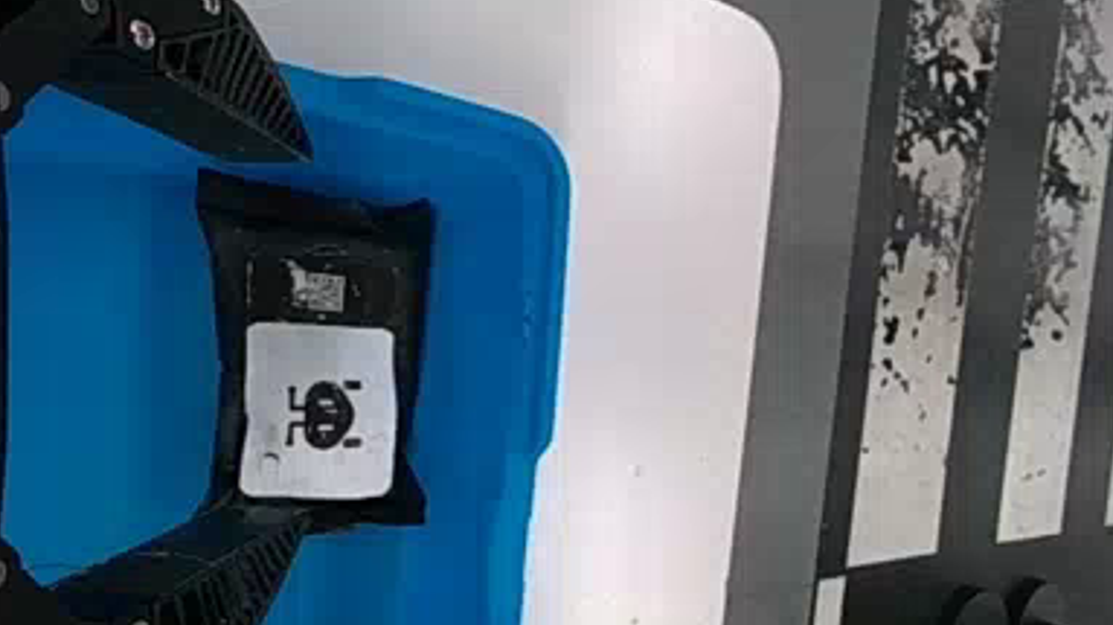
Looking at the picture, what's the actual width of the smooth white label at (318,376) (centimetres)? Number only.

5.3

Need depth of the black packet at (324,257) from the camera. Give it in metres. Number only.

0.230

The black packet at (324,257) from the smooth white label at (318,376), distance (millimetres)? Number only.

44

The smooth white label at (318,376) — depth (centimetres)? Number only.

22.7

